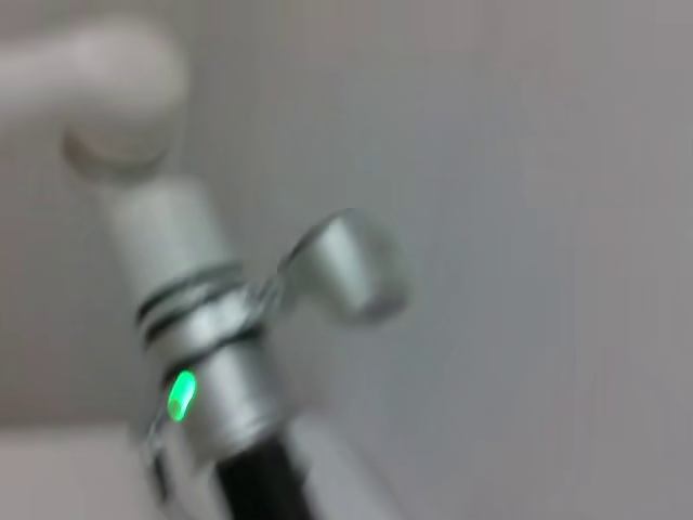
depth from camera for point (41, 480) 621 mm
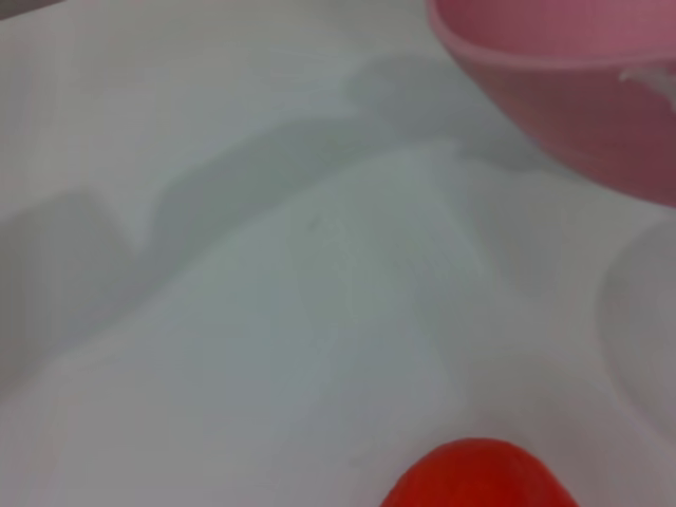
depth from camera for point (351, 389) 264 mm
